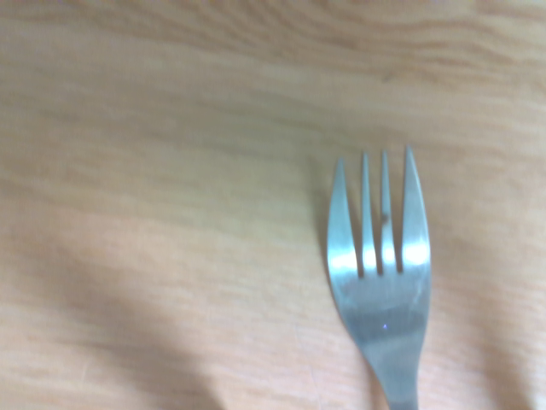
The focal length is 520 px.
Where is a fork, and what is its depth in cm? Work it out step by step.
Location: (381, 305)
Endpoints: (330, 281), (430, 277)
Size in the image = √((430 - 330)² + (281 - 277)²) = 100 px
Physical size ≈ 2.7 cm
Depth = focal length · physical size / size in the image = 520 · 2.7 / 100 = 14.0 cm
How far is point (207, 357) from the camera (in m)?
0.15
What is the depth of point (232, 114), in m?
0.15
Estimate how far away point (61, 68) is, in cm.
14.7
